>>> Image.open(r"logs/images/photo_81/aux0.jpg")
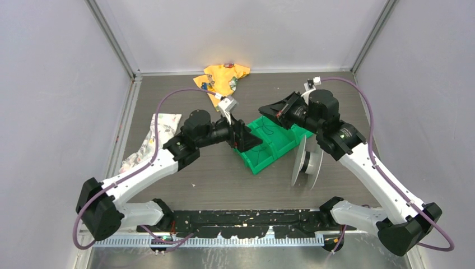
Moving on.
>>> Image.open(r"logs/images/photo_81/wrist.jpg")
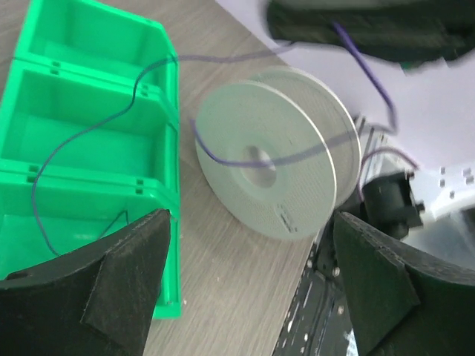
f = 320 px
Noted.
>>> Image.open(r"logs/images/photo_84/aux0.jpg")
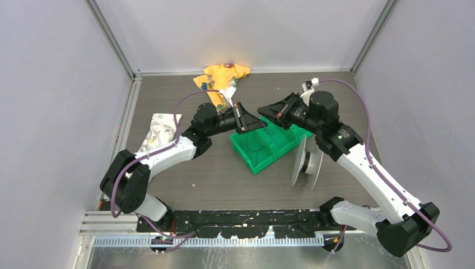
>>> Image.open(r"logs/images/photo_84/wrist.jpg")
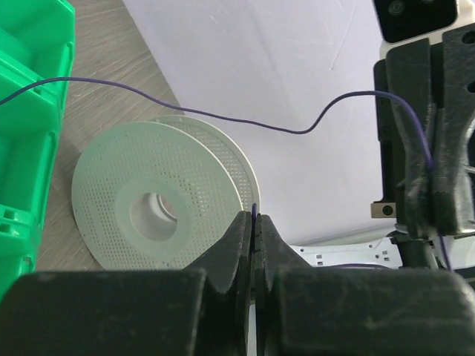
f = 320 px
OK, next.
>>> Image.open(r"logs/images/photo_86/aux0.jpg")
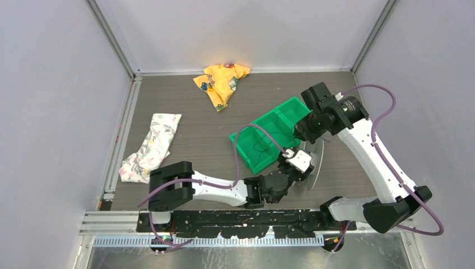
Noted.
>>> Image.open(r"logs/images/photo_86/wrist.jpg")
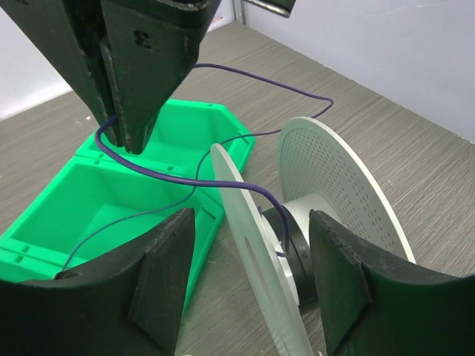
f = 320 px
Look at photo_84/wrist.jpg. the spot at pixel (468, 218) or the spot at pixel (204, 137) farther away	the spot at pixel (204, 137)
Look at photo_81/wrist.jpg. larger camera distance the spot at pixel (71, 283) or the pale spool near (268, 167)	the pale spool near (268, 167)
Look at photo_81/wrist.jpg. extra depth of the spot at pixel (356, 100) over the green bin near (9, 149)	40 centimetres
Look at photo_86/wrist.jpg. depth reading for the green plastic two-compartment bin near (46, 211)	35 centimetres
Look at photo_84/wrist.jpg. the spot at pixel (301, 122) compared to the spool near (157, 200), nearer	the spool near (157, 200)
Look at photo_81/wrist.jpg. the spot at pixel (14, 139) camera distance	32 centimetres
